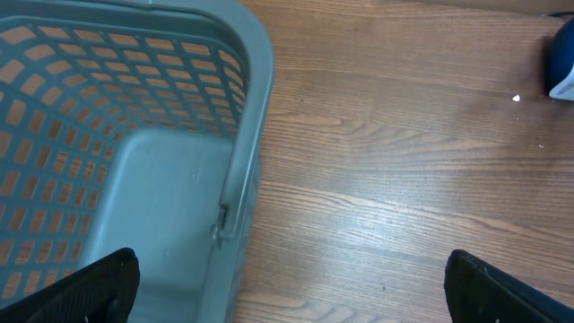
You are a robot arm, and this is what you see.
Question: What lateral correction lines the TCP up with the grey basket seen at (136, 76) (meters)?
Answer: left by 0.165

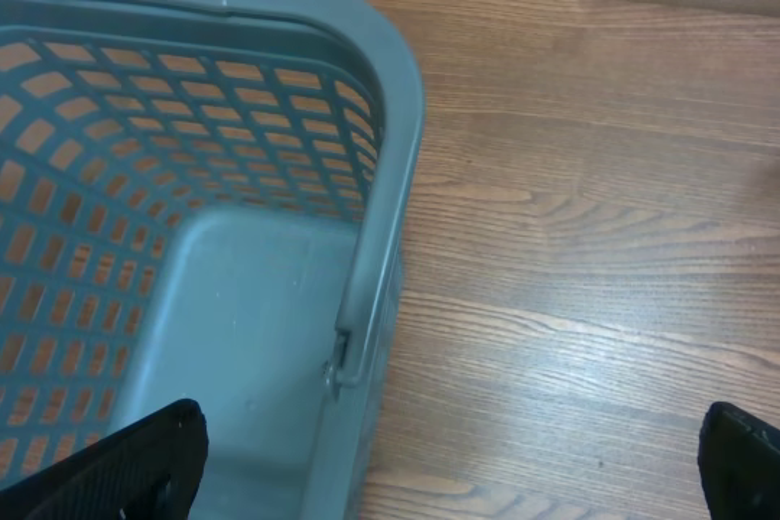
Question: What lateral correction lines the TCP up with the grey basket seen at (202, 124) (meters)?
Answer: left by 0.166

